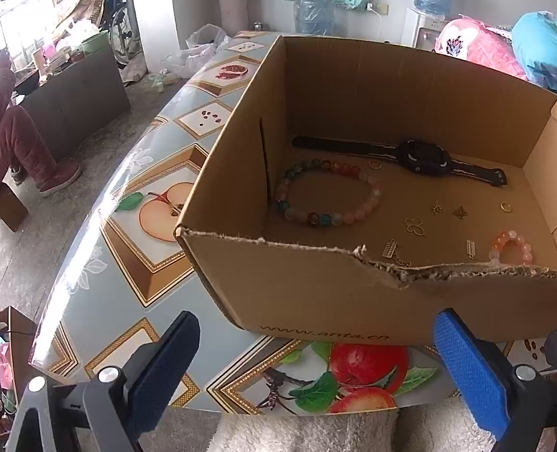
i need the depth for the spot at pixel (351,95)
(Unit: centimeters) Digits only. 25.6
how far away is the spot at pixel (259,138) from the camera in this shot
(Unit: centimeters) Digits only. 18.9
Of the spot at pixel (185,23) and the spot at pixel (436,196), which lies nearer to the camera? spot at pixel (436,196)
For this image, is the spot at pixel (111,161) less than 180 cm away from the camera? yes
From the camera, how far is the spot at pixel (359,228) in centimeters? Digits only. 22.6
Tell me how far into the scene the spot at pixel (173,76) sits, measured from the camera. (Unit: centimeters) Digits only. 151.1
